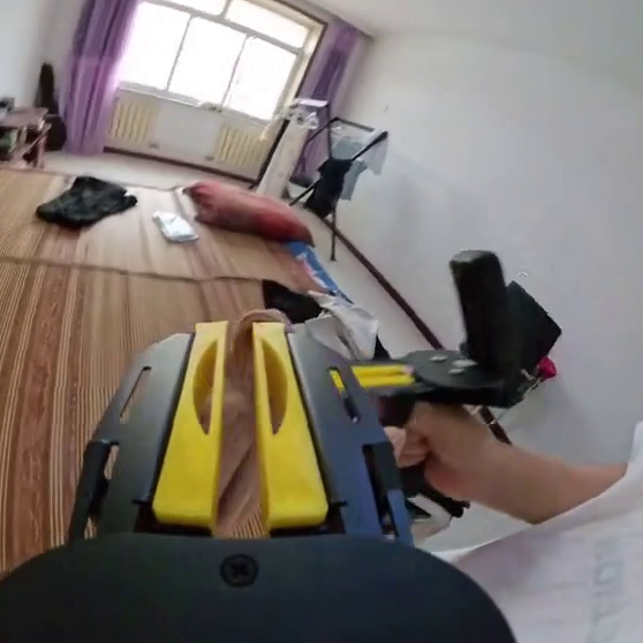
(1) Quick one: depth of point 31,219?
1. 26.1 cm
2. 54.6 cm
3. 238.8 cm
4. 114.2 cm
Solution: 4. 114.2 cm
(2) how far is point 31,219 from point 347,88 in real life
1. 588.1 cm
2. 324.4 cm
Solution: 1. 588.1 cm
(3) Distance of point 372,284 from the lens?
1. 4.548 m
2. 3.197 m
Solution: 1. 4.548 m
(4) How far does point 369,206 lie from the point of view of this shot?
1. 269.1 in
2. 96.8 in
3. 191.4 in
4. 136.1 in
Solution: 3. 191.4 in
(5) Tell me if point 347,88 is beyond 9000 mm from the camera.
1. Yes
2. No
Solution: 2. No
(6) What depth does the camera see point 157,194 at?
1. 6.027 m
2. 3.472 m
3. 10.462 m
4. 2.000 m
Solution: 4. 2.000 m
